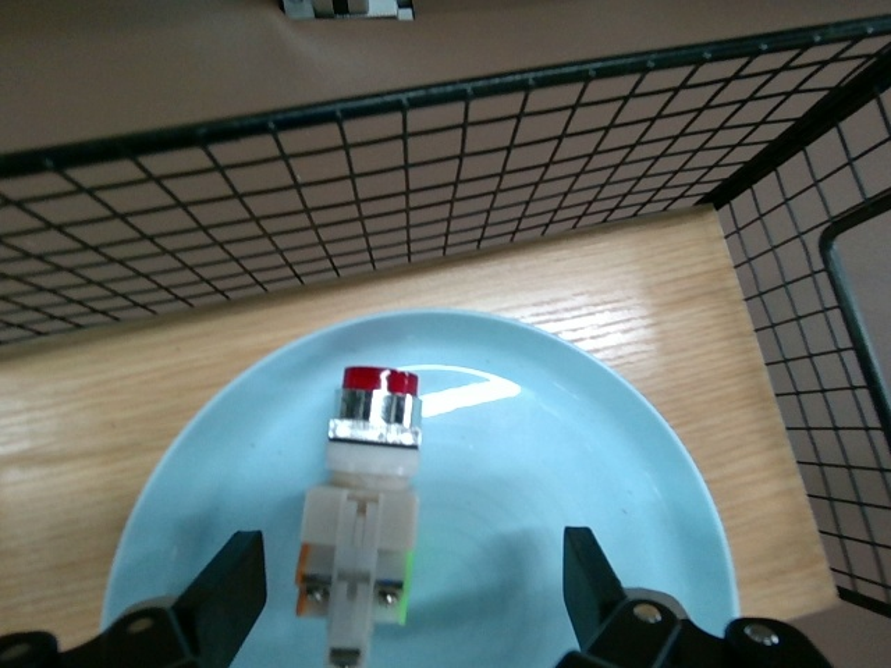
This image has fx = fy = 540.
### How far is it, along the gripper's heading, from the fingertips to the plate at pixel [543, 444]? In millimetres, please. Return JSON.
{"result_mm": 25}

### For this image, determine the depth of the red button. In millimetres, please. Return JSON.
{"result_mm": 161}

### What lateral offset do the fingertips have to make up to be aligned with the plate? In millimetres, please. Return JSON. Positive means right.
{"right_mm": 43}

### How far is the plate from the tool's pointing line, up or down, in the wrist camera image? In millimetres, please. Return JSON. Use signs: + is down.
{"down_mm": -24}

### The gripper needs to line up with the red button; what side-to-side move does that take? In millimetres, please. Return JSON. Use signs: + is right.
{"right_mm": -14}

